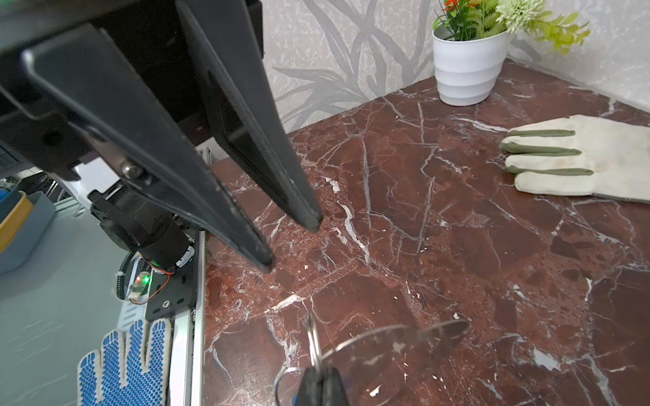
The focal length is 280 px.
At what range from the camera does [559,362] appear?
9.94 inches

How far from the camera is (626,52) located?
48.2cm

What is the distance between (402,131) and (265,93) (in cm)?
49.7

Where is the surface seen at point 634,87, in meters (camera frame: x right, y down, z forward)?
(0.509, -0.175, 0.484)

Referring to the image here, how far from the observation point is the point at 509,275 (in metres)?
0.32

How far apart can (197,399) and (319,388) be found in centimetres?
29.8

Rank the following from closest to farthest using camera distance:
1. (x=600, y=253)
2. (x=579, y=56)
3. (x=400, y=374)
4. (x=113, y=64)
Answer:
(x=113, y=64), (x=400, y=374), (x=600, y=253), (x=579, y=56)

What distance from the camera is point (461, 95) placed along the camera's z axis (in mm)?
544

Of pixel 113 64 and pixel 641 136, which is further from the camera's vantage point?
pixel 641 136

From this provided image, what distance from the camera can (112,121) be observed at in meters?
0.07

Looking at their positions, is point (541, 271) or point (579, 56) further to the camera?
point (579, 56)

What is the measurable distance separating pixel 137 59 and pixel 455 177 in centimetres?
43.3

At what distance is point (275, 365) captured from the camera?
0.30 m

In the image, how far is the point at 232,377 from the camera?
30.4cm

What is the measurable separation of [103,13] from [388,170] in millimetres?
438

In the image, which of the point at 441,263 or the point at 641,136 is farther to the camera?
the point at 641,136

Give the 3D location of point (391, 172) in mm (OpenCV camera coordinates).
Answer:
(111, -47, 478)

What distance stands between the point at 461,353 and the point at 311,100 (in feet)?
1.94

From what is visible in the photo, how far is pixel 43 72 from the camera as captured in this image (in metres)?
0.07

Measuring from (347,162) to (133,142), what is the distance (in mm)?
461

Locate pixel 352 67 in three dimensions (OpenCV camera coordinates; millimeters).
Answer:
(65, -297, 685)

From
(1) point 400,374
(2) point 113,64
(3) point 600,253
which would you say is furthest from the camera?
(3) point 600,253

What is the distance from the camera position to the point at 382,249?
37.7 centimetres
